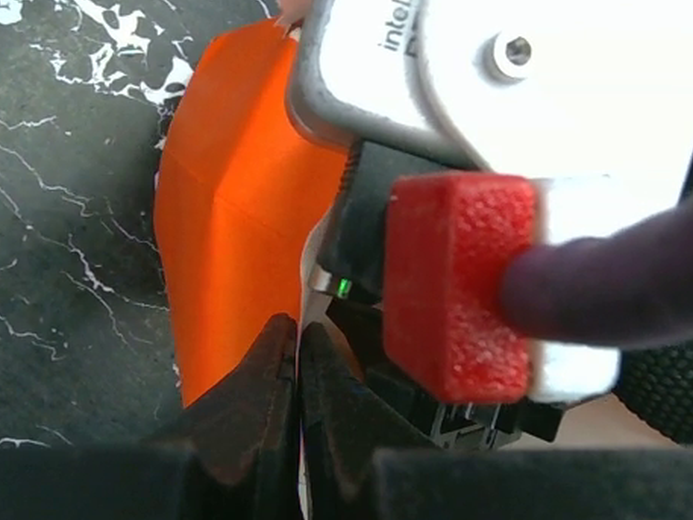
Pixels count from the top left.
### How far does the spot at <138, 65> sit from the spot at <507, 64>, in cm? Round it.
28 cm

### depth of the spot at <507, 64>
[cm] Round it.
7 cm

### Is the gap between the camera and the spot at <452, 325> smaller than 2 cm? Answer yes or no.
no

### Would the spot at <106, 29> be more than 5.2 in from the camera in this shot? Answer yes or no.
yes

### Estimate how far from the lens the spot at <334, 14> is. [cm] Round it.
7 cm

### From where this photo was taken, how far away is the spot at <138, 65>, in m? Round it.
0.31 m

